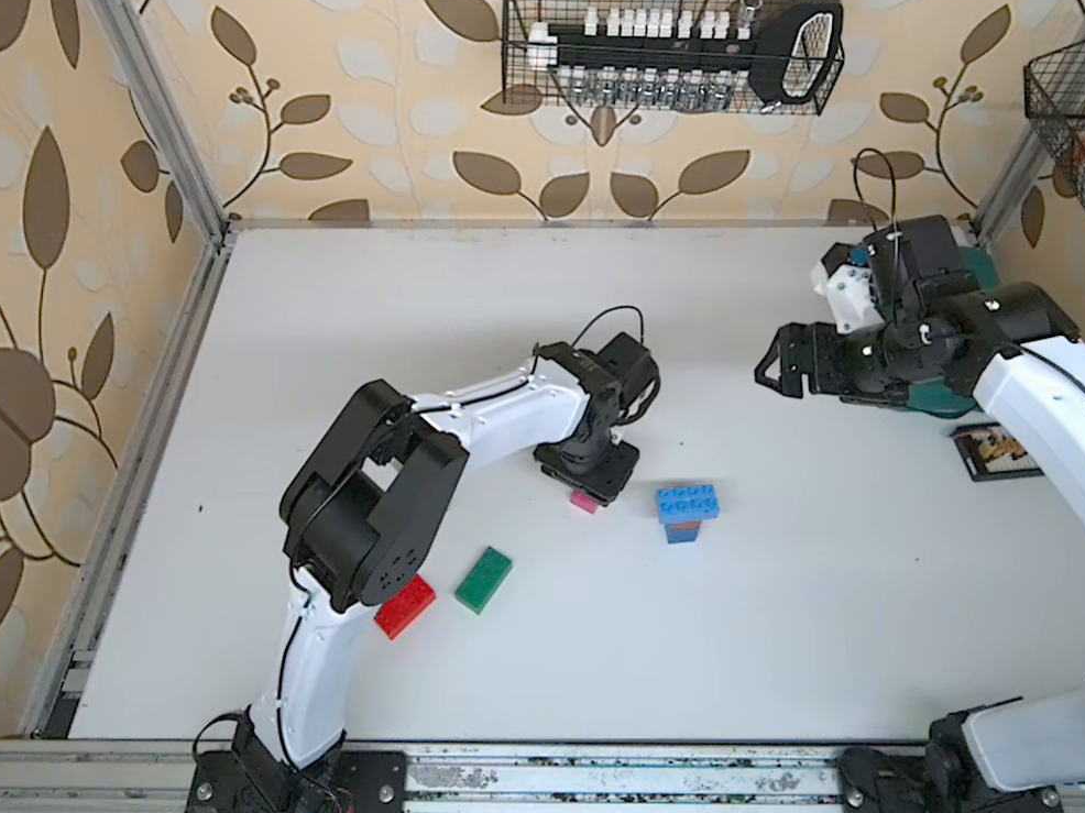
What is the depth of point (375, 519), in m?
0.531
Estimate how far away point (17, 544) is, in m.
0.834
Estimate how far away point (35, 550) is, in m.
0.864
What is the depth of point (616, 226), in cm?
126.2
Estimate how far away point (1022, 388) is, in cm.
52.2
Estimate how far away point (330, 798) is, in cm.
74.4
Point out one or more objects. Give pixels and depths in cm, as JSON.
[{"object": "dark green lego brick", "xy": [486, 571], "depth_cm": 87.8}, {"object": "black socket tool set", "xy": [767, 50], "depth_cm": 84.8}, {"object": "aluminium front rail", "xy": [1, 800], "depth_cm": 76.5}]
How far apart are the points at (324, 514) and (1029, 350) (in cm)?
48.0
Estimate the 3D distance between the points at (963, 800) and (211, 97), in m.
1.138
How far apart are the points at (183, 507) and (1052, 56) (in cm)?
108.7
